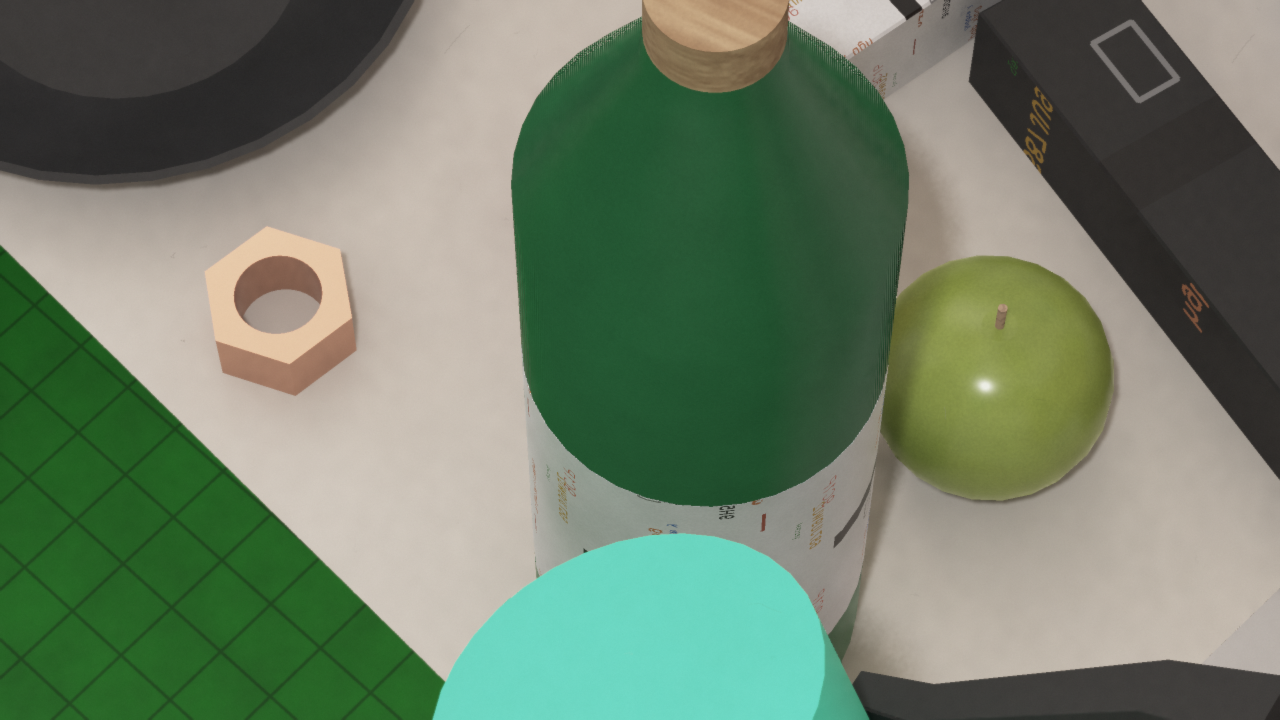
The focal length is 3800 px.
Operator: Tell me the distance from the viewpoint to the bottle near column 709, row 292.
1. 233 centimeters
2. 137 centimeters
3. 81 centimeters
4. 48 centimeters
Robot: 3
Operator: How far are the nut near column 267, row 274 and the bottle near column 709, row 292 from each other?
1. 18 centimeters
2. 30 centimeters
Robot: 2
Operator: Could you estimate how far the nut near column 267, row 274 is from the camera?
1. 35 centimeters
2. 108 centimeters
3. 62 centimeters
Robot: 2
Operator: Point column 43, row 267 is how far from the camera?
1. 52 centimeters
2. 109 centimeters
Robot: 2
